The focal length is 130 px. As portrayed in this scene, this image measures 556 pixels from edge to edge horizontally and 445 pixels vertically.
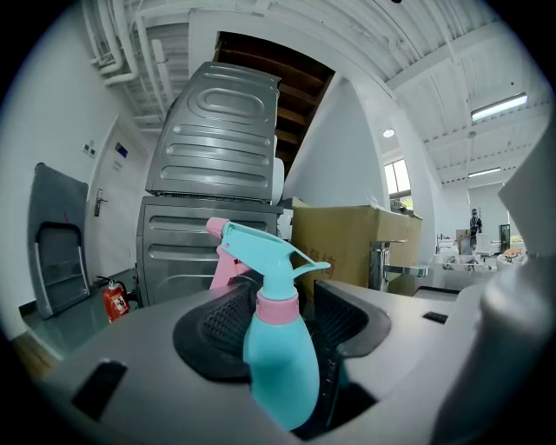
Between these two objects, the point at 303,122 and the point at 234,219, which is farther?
the point at 303,122

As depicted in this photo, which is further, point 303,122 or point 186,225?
point 303,122

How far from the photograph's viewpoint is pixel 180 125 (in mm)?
374

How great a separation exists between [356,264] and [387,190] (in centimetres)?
80.2

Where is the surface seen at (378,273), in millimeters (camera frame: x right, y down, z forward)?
(255, 138, 276)

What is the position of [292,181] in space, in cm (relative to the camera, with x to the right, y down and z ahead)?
(22.5, -64.2, 214.2)

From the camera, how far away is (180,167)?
1.243 feet

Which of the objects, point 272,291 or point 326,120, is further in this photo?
point 326,120

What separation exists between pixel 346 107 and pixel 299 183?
116.0 cm

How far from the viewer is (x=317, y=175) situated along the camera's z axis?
1.518m

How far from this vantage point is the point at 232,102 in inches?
18.01

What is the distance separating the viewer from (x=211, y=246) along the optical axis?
405 millimetres

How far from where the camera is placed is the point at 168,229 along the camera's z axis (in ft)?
1.162

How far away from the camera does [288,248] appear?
100 millimetres

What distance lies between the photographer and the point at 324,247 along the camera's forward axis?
0.505 metres

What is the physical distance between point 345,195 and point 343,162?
329mm

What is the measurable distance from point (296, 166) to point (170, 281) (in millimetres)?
2082
